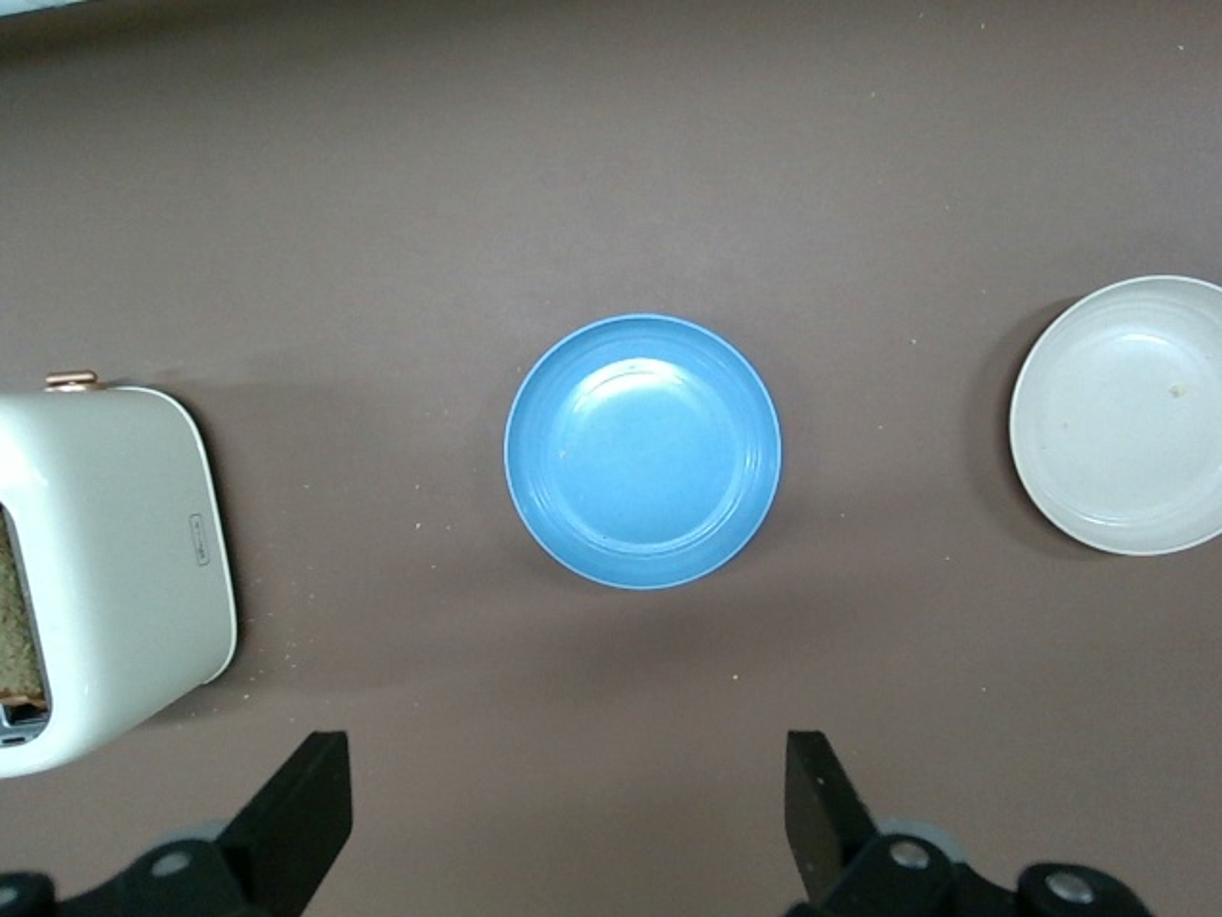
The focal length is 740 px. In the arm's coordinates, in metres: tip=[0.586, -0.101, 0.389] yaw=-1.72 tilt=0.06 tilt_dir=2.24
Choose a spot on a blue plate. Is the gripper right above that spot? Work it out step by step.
Blue plate: at (642, 434)
Spot straight below the gripper: (626, 480)
Gap right in the image ≈ 0.012 m
Gap up in the image ≈ 0.034 m
Image right, in the arm's axes = (cos(yaw), sin(yaw)) = (cos(-1.72), sin(-1.72)) = (-0.149, -0.989)
Image up, in the arm's axes = (-sin(yaw), cos(yaw)) = (0.989, -0.149)
Move = gap right × image right + gap up × image up = 0.012 × (-0.149, -0.989) + 0.034 × (0.989, -0.149) = (0.032, -0.017) m
New position = tip + move = (0.586, -0.101) + (0.032, -0.017) = (0.618, -0.118) m
Length of the move = √(0.032² + (-0.017)²) = 0.036 m
Lined up (within 0.02 m)? 0.036 ≥ 0.02, so no
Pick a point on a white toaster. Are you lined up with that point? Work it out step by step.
White toaster: at (107, 501)
Spot straight below the gripper: (626, 480)
Gap right in the image ≈ -0.311 m
Gap up in the image ≈ 0.010 m (as if seen from straight overhead; perspective puts the point's pixel below the landing spot)
Image right, in the arm's axes = (cos(yaw), sin(yaw)) = (cos(-1.72), sin(-1.72)) = (-0.149, -0.989)
Image up, in the arm's axes = (-sin(yaw), cos(yaw)) = (0.989, -0.149)
Move = gap right × image right + gap up × image up = -0.311 × (-0.149, -0.989) + 0.010 × (0.989, -0.149) = (0.056, 0.306) m
New position = tip + move = (0.586, -0.101) + (0.056, 0.306) = (0.642, 0.205) m
Length of the move = √(0.056² + 0.306²) = 0.311 m
Lined up (within 0.02 m)? 0.311 ≥ 0.02, so no
